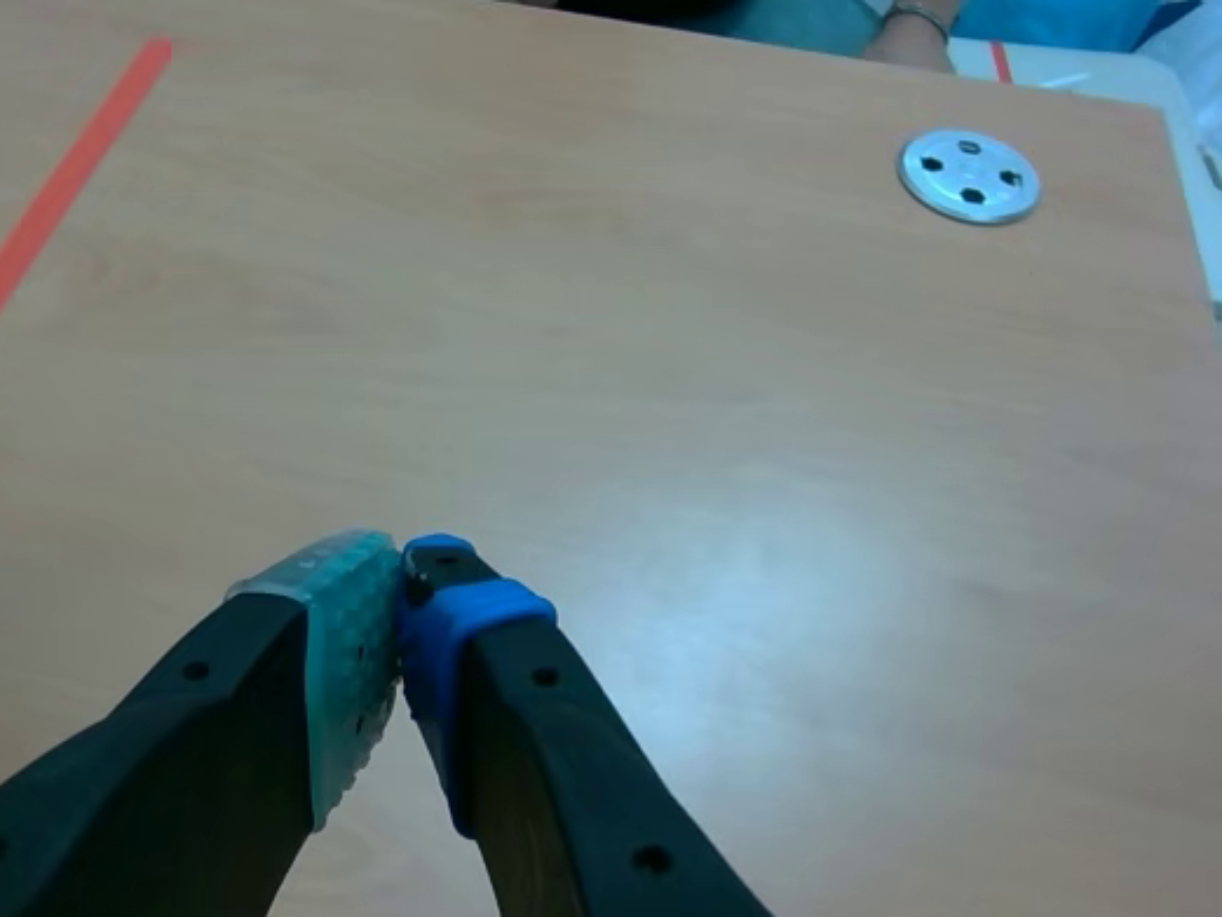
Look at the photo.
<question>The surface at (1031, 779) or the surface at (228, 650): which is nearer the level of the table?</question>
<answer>The surface at (1031, 779)</answer>
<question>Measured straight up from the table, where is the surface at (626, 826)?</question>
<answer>265 mm</answer>
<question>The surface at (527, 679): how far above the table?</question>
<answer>249 mm</answer>
